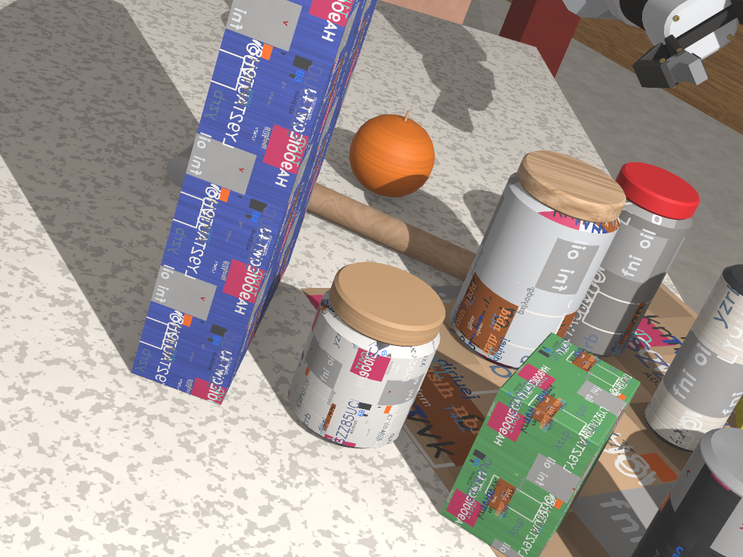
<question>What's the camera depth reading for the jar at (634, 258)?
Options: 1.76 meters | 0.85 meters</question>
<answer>0.85 meters</answer>
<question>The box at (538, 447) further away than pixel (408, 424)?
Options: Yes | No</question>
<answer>No</answer>
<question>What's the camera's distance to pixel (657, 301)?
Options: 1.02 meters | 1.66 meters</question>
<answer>1.02 meters</answer>
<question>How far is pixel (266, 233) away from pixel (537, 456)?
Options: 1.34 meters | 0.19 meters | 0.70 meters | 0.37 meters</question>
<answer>0.19 meters</answer>
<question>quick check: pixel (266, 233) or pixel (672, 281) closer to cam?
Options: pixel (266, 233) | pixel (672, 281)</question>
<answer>pixel (266, 233)</answer>
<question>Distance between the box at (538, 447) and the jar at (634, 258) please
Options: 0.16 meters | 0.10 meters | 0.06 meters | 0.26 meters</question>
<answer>0.26 meters</answer>
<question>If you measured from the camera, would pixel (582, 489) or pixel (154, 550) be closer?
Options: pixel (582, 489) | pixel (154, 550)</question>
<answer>pixel (154, 550)</answer>
